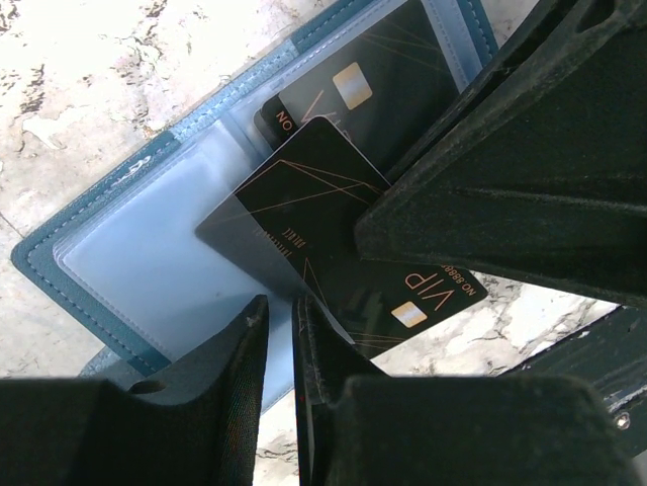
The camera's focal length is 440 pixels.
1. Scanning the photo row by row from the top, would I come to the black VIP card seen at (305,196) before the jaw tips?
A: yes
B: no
A
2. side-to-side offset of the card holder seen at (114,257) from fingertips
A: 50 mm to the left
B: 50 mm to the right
A
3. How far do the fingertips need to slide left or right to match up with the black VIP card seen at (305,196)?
8 mm to the right
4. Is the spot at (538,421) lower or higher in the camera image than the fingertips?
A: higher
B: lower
B
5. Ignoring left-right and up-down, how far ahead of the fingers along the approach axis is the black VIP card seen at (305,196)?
14 mm
